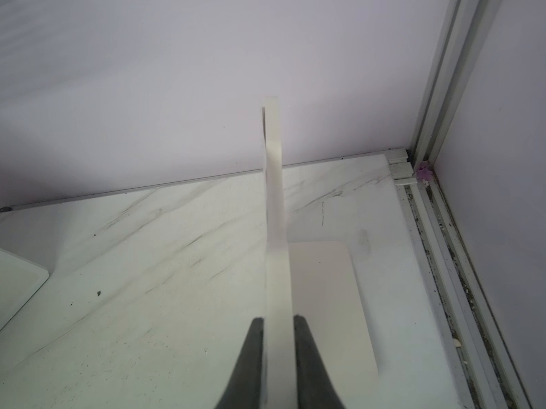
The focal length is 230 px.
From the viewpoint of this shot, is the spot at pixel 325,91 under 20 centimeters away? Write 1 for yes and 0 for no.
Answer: 0
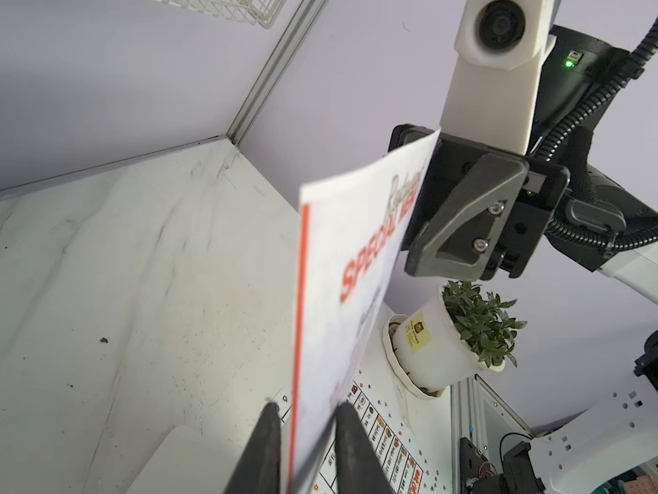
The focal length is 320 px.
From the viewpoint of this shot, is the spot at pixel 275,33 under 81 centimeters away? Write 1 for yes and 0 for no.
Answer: 1
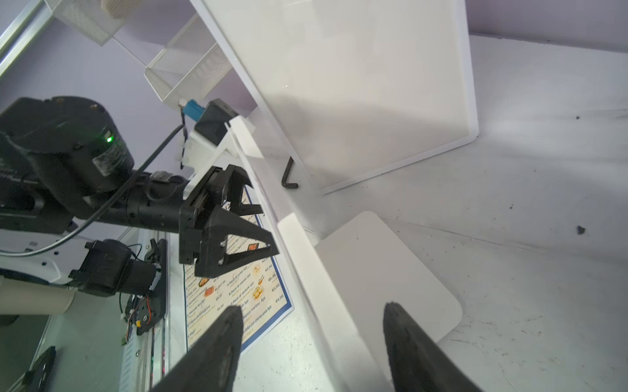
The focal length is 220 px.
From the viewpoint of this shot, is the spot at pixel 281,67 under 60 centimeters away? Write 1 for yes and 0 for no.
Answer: 1
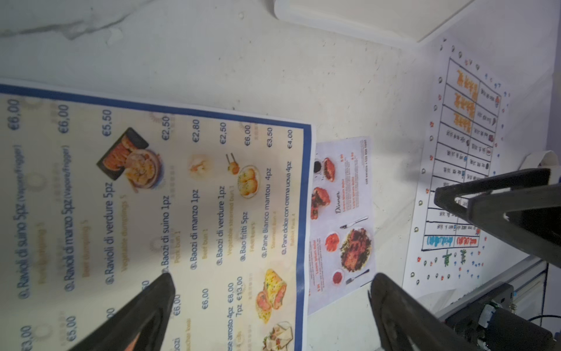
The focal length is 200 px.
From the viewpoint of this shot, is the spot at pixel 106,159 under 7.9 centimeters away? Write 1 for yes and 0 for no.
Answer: 0
